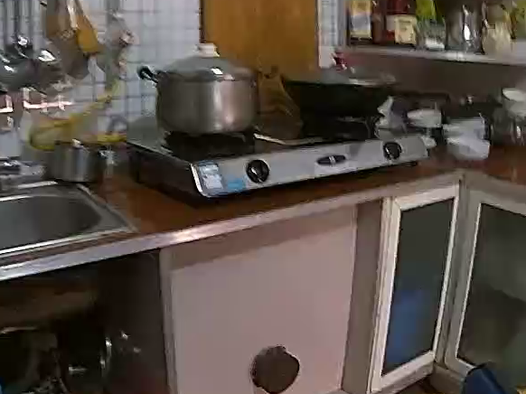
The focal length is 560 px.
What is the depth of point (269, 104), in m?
1.67
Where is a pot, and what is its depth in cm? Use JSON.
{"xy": [205, 94], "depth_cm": 119.5}
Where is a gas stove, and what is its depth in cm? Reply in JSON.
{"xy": [280, 151], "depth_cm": 119.7}
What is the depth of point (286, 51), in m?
1.71
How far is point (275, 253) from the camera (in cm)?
121.9
